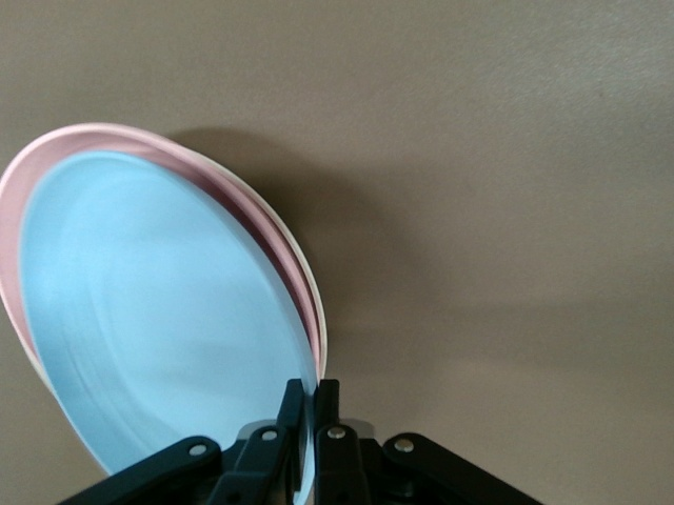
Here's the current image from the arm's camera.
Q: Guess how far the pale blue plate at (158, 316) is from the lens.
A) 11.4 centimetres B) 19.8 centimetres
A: B
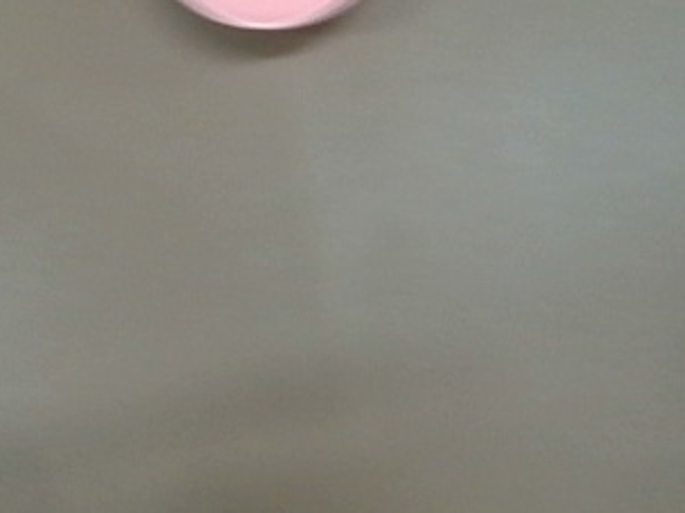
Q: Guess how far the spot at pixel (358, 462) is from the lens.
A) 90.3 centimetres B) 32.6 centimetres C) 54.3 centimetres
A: C
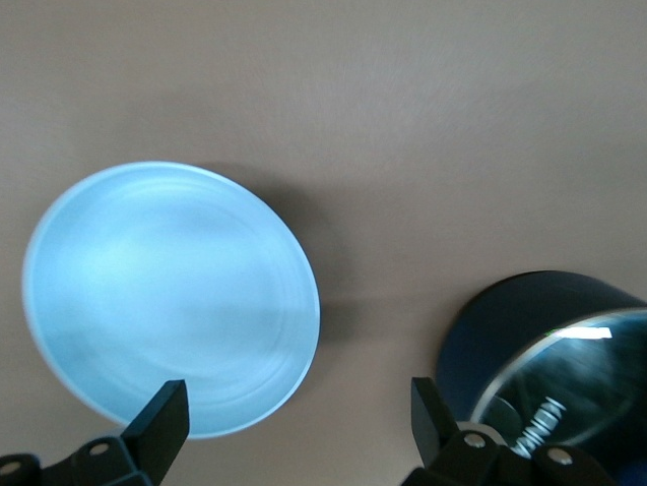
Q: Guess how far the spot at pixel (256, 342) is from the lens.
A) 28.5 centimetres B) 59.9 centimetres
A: A
